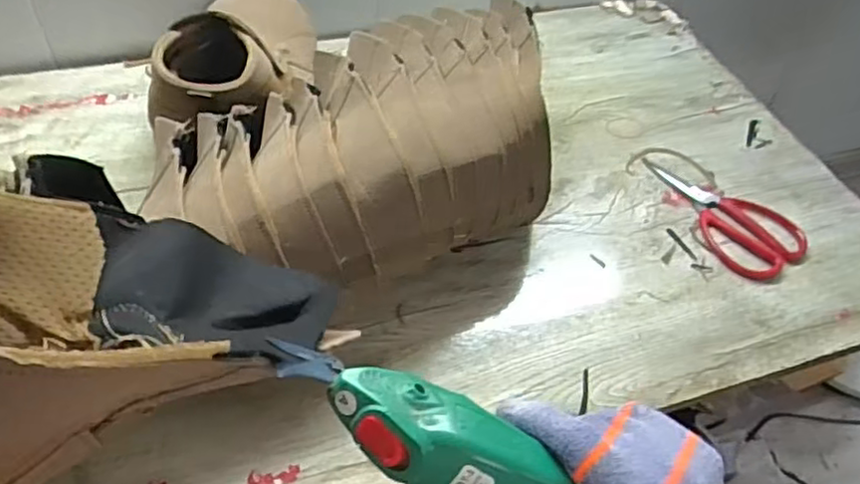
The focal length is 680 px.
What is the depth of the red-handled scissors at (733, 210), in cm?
72.5
